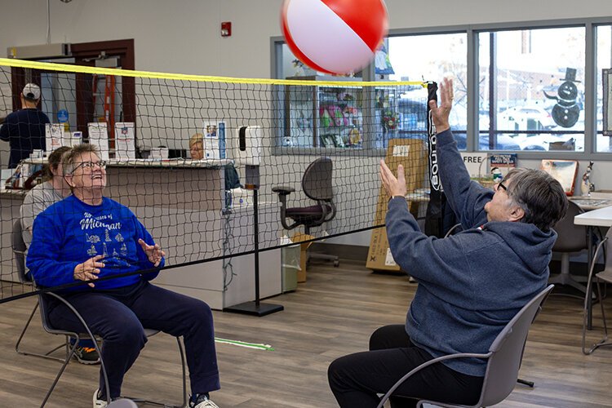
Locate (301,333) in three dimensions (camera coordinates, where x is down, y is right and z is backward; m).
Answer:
(0.83, -0.03, -5.20)

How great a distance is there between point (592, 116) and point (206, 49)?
403 cm

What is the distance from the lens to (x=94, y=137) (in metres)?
5.54

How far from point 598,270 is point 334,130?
2781 mm

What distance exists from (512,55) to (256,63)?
2.61m

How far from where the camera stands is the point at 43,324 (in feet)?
11.7

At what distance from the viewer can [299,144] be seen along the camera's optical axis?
8094mm

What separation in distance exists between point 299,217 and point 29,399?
3.64 meters

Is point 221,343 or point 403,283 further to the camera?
point 403,283

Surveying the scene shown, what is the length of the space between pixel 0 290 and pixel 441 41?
4.47 m

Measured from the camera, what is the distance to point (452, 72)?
7.61 meters

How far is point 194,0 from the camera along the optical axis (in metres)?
8.74

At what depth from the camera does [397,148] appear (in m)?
7.56

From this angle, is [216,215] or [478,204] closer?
[478,204]

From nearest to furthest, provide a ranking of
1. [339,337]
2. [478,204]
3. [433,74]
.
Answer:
[478,204] → [339,337] → [433,74]

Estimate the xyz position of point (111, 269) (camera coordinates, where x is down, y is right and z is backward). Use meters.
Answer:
(0.29, -0.87, -3.61)

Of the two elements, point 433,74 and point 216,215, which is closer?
point 216,215

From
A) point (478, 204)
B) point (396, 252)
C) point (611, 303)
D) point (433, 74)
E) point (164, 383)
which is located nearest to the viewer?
point (396, 252)

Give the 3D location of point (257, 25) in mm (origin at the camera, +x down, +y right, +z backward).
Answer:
(-1835, -500, -8352)

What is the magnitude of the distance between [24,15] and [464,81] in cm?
566

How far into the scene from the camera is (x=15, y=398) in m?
4.02

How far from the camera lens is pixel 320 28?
349 cm

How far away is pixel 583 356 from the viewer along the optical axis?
4.65 meters
